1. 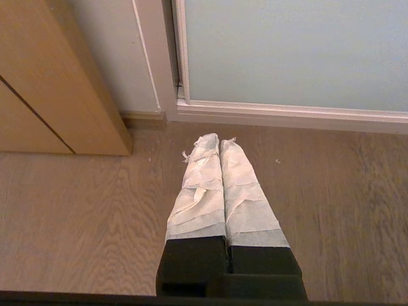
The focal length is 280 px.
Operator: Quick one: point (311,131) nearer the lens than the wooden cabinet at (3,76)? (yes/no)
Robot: No.
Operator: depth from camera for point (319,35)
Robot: Approximately 52.9 cm.
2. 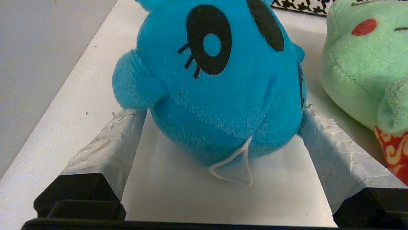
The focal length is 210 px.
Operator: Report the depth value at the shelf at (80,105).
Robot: Approximately 19.7 cm.
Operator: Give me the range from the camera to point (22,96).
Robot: Approximately 16.5 cm.
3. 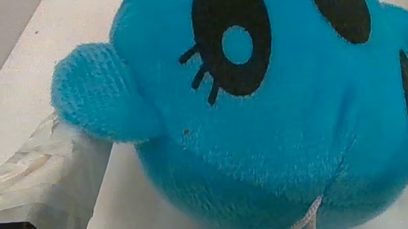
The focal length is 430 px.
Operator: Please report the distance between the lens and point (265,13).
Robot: Approximately 11.5 cm.
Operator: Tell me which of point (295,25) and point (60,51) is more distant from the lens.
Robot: Point (60,51).
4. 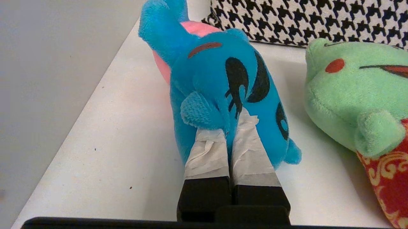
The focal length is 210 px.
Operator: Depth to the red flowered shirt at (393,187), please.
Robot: Approximately 15.7 cm.
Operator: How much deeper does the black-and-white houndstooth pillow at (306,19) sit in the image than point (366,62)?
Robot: Approximately 13.0 cm.
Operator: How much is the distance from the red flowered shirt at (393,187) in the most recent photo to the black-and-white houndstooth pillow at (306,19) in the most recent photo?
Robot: Approximately 25.1 cm.
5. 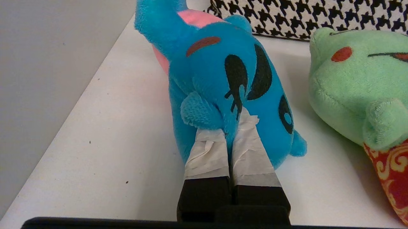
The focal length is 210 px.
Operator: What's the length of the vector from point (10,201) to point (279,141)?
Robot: Approximately 21.6 cm.
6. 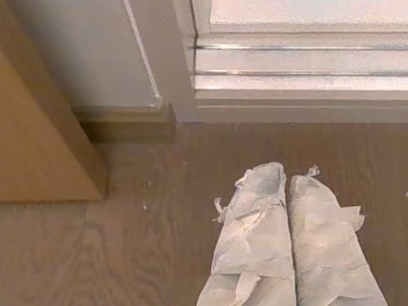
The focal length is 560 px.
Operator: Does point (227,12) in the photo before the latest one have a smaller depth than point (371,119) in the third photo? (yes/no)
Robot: No.
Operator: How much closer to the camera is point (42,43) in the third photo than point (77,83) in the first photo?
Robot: 17.9 cm.
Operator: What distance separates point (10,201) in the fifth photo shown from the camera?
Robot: Approximately 16.3 cm.
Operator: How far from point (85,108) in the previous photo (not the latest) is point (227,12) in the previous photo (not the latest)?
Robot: Approximately 26.0 cm.
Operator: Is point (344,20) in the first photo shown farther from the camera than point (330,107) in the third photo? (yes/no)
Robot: Yes.
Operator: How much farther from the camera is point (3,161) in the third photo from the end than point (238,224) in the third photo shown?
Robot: 3.3 cm.
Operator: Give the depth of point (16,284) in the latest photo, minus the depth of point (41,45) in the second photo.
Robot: 52.9 cm.
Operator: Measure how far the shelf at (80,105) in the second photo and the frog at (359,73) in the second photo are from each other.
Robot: Approximately 24.9 cm.
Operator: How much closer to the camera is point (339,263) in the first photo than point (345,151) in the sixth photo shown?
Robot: 9.8 cm.
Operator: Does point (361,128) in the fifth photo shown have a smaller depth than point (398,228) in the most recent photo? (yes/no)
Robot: Yes.
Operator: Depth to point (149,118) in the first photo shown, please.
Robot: Approximately 75.3 cm.
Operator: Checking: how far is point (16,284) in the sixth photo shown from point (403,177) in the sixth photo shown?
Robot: Approximately 51.9 cm.
